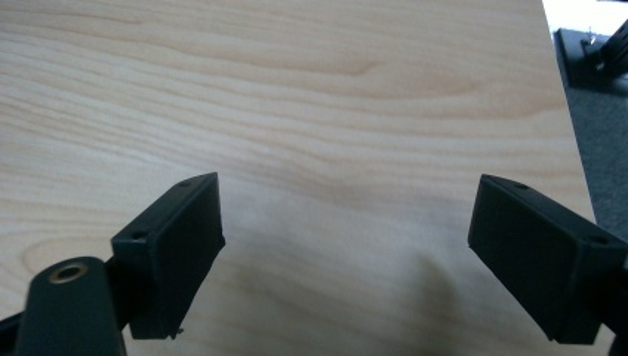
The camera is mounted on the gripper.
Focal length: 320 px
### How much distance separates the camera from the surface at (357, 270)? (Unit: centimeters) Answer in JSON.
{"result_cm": 11}

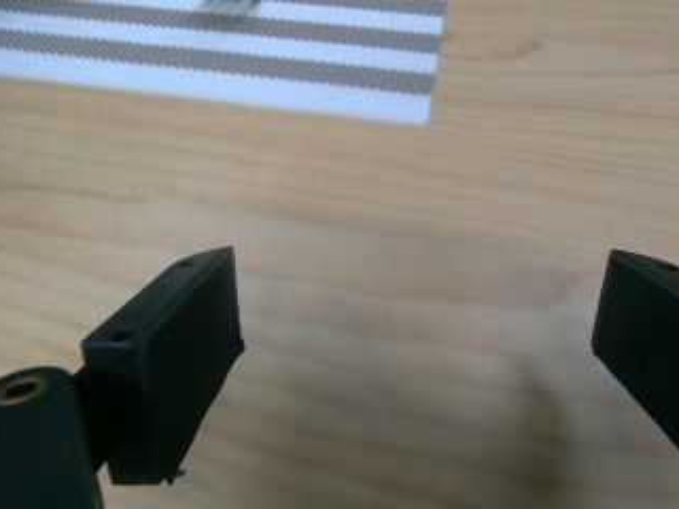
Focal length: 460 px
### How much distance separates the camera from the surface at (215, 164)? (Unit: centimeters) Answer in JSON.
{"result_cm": 15}

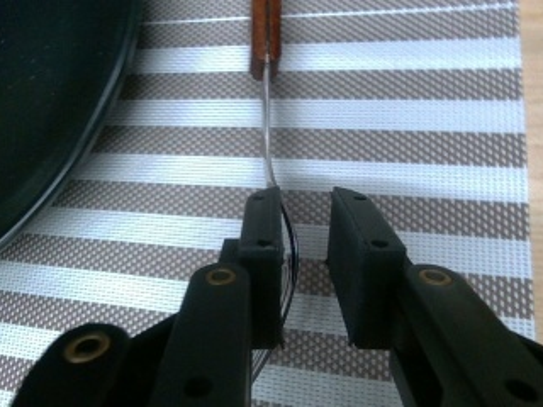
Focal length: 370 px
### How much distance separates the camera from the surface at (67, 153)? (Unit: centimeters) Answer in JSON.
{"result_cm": 11}

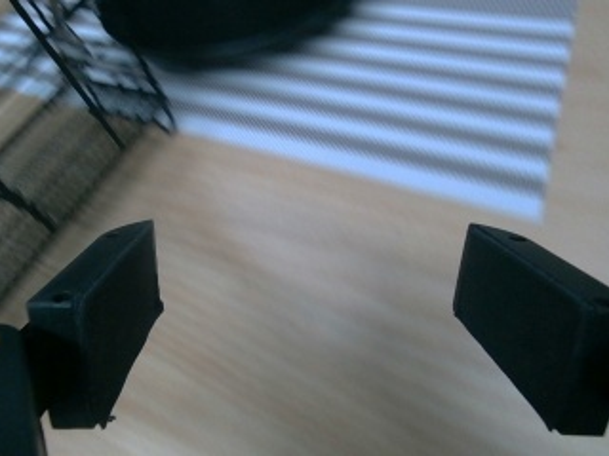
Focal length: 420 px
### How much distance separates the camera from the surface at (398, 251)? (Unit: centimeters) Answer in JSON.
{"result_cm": 20}

